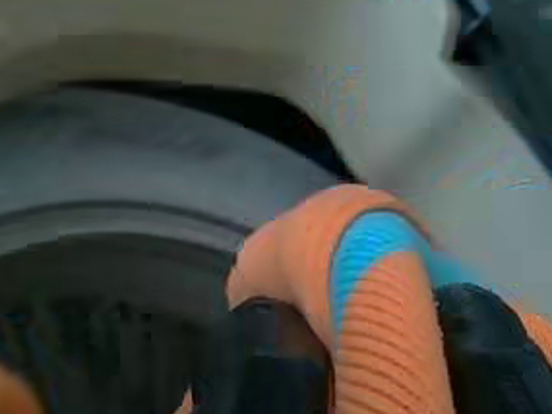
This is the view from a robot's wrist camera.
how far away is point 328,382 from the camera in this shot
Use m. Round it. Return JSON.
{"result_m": 0.07}
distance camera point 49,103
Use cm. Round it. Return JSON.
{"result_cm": 33}
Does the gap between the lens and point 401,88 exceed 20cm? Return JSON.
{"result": true}
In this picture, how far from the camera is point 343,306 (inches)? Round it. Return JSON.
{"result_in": 3}
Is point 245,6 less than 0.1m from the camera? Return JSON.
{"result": false}
